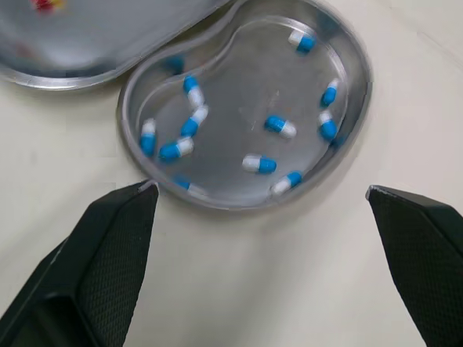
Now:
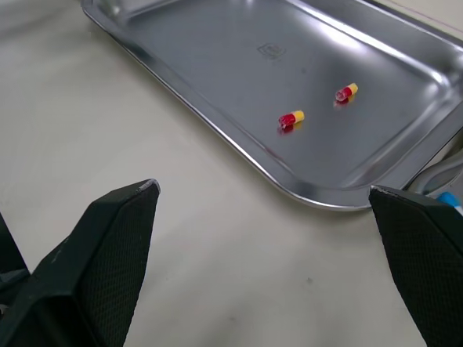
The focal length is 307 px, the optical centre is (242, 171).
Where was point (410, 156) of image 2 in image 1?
[146, 43]
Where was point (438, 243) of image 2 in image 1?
on the gripper
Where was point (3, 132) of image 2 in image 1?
out of view
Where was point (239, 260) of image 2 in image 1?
out of view
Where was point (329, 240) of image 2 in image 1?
[61, 126]
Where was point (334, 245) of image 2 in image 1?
[66, 131]
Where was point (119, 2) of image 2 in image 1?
out of view
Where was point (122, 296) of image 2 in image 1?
on the gripper
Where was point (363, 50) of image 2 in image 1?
out of view
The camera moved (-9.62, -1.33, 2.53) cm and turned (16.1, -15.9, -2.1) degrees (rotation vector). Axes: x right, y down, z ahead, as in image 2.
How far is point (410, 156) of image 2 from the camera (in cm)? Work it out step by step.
Same point in image 1: (146, 43)
Lens distortion: small
With the camera's turn undone = (146, 43) rotated by (-16.1, 15.9, 2.1) degrees = (241, 138)
Parallax in x = 241 − 410 = -169 px
Pixels from centre = 241 − 242 = -1 px
Depth = (focal length × move right − pixels from centre × move ahead) ÷ parallax = (307 × (-9.62) − (-1) × 2.53) ÷ (-169) = (-2953.34 − (-2.53)) ÷ (-169) = -2950.81 ÷ (-169) = 17.5 cm
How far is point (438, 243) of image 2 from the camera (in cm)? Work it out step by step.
Same point in image 1: it moves with the camera, so can't triangulate
Depth by eye ≈ 6.7 cm
